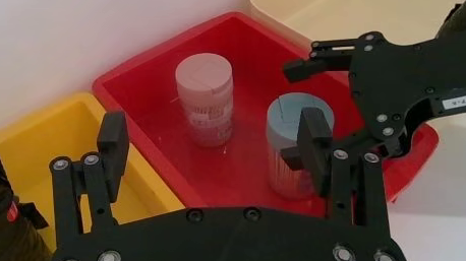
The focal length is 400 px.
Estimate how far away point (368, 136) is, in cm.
21.2
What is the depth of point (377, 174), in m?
0.142
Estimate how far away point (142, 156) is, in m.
0.305
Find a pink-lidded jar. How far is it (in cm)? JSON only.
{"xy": [204, 76], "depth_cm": 34.0}
